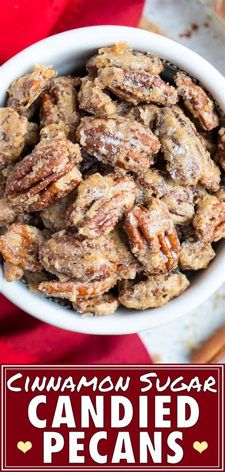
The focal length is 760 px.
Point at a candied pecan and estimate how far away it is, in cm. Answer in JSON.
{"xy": [118, 143], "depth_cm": 29.1}
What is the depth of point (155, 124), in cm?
29.9
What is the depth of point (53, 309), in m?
0.333
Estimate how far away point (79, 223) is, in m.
0.288
